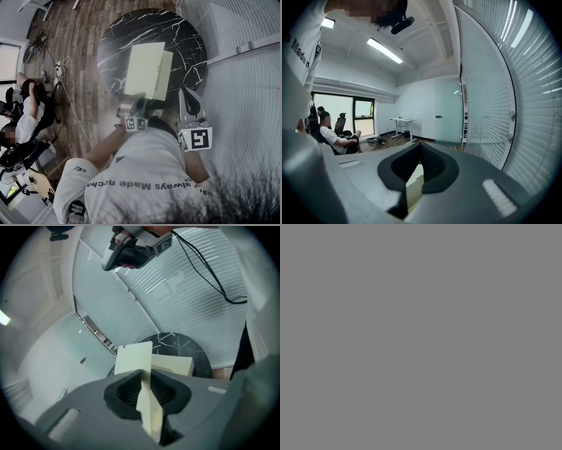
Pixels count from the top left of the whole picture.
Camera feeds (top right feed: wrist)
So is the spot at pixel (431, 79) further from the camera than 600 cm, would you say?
No.

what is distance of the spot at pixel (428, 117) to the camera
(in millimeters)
Around 2386 mm.

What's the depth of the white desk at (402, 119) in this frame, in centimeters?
Around 208.5 cm.

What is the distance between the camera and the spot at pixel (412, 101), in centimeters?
Around 274.8 cm.

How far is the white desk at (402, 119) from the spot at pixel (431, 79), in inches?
Around 71.0 in.

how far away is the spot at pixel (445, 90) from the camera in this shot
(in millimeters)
Around 2043 mm.

